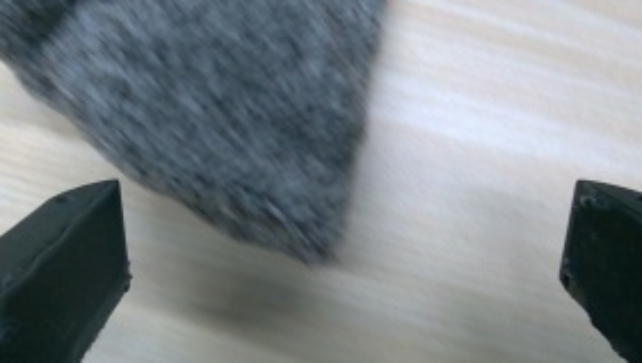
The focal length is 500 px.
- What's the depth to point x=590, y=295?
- Approximately 8.8 cm
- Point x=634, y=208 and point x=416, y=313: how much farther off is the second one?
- Approximately 4.1 cm
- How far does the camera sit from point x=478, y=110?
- Approximately 14.0 cm
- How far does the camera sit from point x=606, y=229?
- Approximately 8.3 cm
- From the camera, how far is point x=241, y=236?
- Approximately 12.1 cm
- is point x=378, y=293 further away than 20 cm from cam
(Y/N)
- N
